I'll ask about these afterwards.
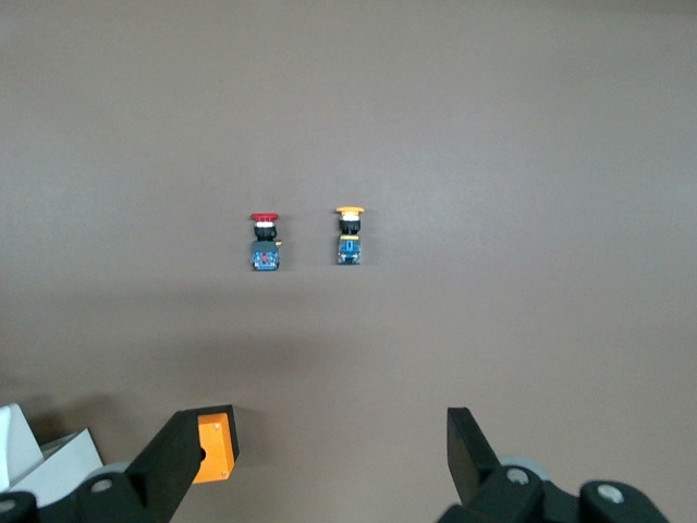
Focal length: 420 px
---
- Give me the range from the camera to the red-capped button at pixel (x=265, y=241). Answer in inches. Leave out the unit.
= 22.4
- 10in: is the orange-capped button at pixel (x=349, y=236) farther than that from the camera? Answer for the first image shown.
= Yep.
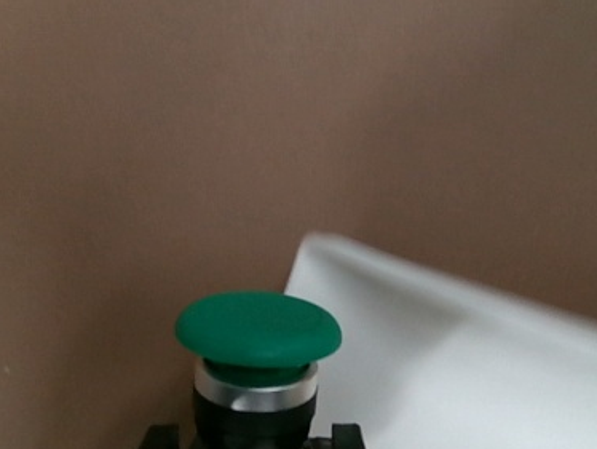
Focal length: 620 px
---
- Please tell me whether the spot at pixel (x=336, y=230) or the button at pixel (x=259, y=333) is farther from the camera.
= spot at pixel (x=336, y=230)
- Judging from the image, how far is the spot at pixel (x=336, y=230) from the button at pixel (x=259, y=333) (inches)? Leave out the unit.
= 5.7
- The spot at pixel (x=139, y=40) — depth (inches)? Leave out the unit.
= 10.5
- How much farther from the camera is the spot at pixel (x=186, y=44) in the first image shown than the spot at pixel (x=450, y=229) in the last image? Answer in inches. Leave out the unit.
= 11.4
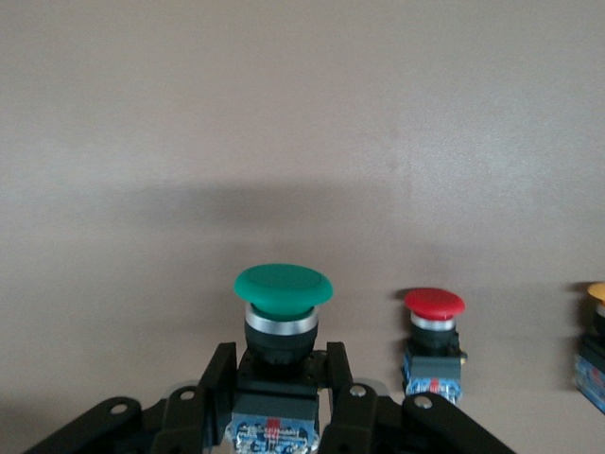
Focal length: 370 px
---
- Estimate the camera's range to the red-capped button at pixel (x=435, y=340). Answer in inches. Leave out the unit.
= 9.2
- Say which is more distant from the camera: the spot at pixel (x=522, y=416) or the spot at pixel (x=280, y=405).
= spot at pixel (x=522, y=416)
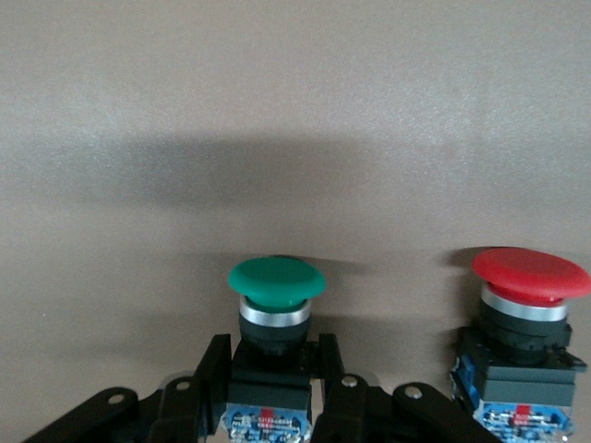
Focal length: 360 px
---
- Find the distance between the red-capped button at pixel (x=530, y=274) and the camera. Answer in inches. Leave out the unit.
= 5.1
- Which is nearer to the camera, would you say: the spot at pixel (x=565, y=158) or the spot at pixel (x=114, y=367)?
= spot at pixel (x=565, y=158)
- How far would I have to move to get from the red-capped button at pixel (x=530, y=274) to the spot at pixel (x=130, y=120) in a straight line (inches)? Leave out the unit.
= 6.8
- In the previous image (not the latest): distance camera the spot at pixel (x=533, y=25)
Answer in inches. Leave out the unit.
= 9.0
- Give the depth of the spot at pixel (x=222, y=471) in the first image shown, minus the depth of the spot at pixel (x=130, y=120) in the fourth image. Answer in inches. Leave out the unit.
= 15.4
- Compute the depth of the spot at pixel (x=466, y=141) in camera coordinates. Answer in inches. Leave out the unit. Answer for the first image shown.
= 23.3
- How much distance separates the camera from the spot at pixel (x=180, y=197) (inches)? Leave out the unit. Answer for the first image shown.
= 23.1
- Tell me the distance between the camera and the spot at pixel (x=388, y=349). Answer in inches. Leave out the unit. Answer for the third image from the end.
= 11.3
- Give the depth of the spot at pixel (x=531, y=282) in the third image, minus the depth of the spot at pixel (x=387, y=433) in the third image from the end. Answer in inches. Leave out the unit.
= -1.8
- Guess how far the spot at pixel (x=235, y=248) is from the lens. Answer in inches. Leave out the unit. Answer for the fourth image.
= 6.5
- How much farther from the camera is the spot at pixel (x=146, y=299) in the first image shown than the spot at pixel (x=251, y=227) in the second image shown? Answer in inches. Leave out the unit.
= 12.4
